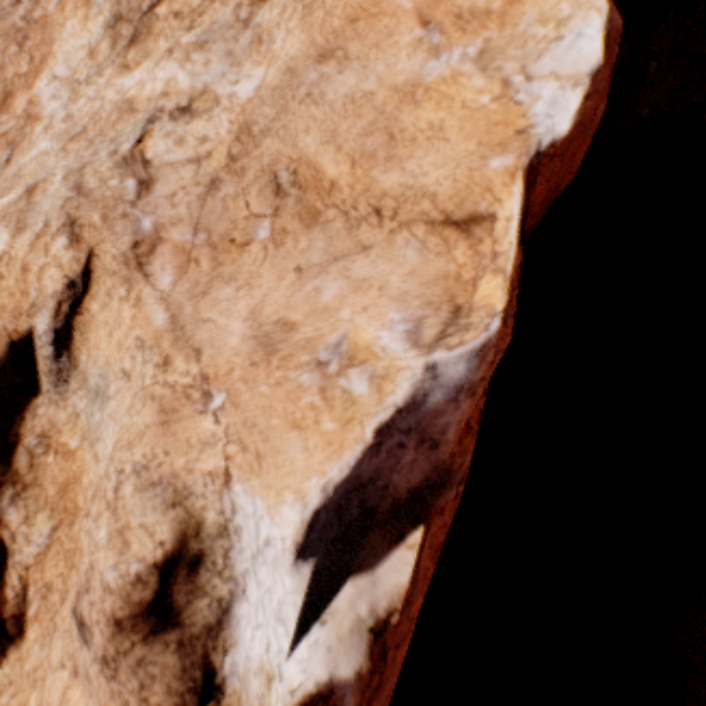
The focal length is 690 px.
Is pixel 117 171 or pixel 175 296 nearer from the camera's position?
pixel 175 296

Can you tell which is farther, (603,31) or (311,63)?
(311,63)

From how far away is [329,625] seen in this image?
11415 mm

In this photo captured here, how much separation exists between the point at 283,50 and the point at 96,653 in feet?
57.8

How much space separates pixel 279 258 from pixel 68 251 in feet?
21.5

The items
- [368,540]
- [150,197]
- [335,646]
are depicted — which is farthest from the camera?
[150,197]

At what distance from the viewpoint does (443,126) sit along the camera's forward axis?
17.3m

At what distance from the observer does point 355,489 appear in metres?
12.9

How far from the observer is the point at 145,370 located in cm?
1571

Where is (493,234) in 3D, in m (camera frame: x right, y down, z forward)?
(2.89, -2.57, 15.10)

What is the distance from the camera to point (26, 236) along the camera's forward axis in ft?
65.5

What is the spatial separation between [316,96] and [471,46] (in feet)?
14.8

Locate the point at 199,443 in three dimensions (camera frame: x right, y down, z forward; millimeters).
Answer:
(-3161, 1809, 13827)

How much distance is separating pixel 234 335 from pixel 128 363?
3183 millimetres

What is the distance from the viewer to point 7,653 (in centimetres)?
1655

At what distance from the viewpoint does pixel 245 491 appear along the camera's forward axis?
13115mm

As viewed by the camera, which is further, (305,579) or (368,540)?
(368,540)

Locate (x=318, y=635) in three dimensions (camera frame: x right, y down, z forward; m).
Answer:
(-0.63, 4.48, 11.33)

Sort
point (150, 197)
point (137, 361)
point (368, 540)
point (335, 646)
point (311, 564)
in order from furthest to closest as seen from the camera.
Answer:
point (150, 197)
point (137, 361)
point (368, 540)
point (311, 564)
point (335, 646)

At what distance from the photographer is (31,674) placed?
52.6 feet

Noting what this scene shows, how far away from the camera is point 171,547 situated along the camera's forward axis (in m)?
13.2

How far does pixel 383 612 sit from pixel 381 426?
3.20m

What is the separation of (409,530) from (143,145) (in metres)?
15.2
